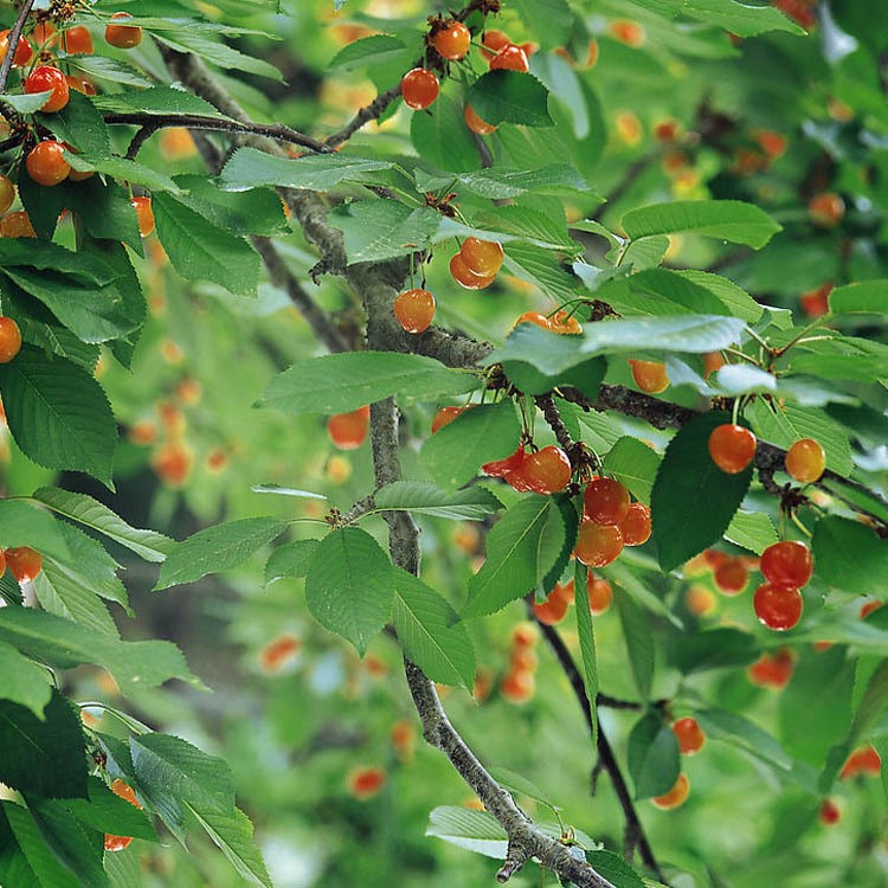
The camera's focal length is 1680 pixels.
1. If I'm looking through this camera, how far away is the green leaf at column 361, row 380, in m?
0.640 m
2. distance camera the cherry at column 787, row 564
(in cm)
66.2 cm
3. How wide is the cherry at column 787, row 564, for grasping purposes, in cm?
2.0 cm
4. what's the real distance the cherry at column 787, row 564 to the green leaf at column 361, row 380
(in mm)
183 mm
